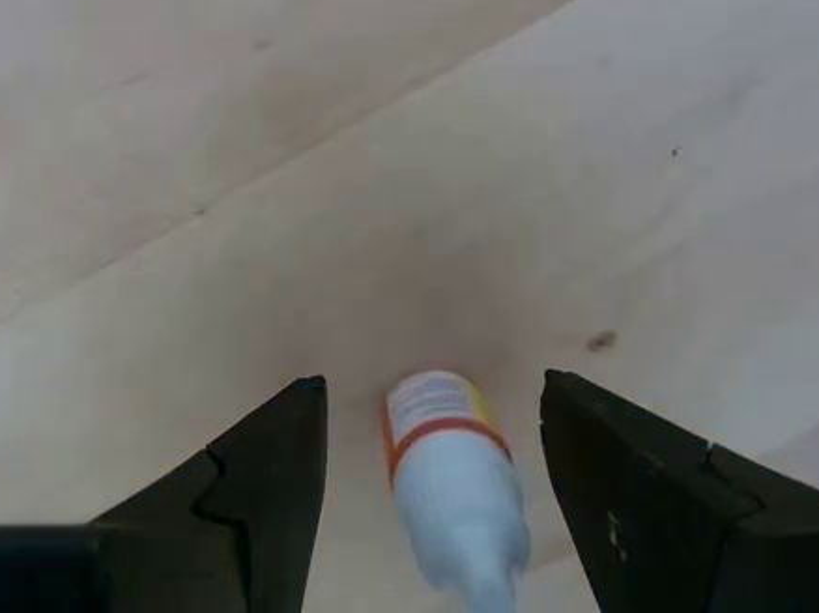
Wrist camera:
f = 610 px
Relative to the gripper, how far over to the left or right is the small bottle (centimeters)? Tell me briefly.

0.1 centimeters right, approximately.

